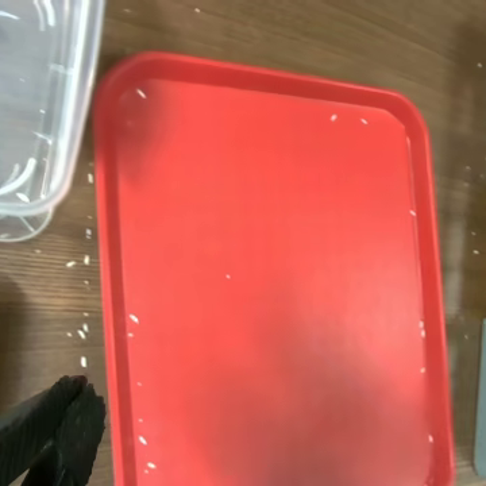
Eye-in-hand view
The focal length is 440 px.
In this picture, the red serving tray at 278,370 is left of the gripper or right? Left.
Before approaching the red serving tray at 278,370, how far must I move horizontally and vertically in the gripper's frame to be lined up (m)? Left by 0.025 meters and down by 0.171 meters.
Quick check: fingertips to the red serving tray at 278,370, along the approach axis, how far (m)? About 0.198 meters.
